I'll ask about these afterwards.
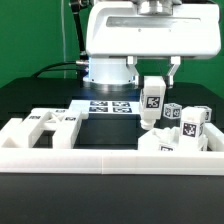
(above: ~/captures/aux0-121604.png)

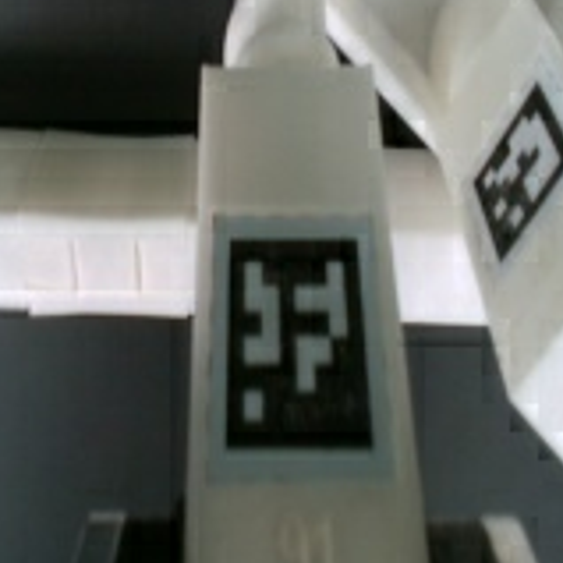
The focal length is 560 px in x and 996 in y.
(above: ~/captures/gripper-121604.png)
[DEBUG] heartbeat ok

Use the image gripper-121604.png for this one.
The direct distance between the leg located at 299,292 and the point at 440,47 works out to 11.6 cm.
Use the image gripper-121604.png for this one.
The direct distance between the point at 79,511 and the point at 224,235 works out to 20.3 cm.
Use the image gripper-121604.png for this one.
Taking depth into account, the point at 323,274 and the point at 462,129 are 9.1 cm apart.
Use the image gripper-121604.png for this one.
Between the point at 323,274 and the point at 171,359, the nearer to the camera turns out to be the point at 323,274.
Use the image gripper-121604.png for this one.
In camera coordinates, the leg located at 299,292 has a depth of 7.5 cm.
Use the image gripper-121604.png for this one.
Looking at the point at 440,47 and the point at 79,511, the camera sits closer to the point at 440,47.
